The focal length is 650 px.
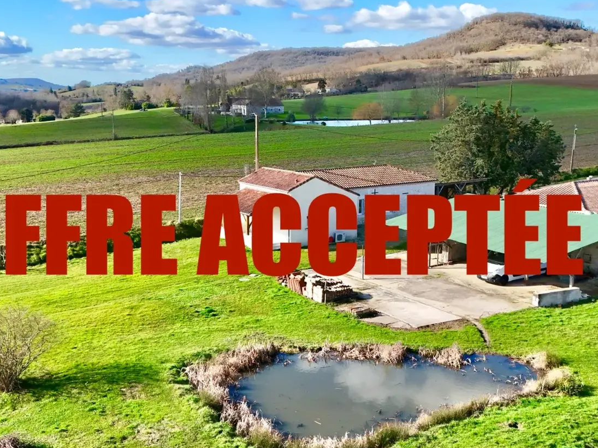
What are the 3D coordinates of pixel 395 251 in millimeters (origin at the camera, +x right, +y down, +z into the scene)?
(4789, 1364, 32606)

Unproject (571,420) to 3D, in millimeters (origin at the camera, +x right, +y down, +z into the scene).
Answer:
(6410, 4643, 15493)

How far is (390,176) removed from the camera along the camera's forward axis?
125 ft

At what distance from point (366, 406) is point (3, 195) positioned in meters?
39.6

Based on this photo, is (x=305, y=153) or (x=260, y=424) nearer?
(x=260, y=424)

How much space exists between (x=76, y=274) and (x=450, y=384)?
19.1m

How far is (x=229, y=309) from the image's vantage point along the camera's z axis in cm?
2472

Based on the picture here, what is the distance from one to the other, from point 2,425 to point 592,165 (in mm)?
55926

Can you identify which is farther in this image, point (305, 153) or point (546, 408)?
point (305, 153)

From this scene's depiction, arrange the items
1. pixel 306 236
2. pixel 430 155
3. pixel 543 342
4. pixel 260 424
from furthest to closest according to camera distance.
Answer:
pixel 430 155 > pixel 306 236 > pixel 543 342 > pixel 260 424

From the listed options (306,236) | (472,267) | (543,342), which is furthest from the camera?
(306,236)

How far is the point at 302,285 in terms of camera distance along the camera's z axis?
26336mm

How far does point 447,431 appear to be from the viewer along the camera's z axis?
1527 cm

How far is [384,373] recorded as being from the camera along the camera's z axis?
19184 mm

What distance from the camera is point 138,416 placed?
15.9 metres

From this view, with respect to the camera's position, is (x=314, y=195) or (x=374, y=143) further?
(x=374, y=143)

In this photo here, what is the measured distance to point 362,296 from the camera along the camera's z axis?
84.6ft

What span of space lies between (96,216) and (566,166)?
4215 cm

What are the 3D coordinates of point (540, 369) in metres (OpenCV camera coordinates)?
(7.00, 4.22, 19.08)

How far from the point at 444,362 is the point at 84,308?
44.8 ft

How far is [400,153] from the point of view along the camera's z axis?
6738cm

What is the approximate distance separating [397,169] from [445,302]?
15893 mm

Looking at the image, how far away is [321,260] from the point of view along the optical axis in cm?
3076
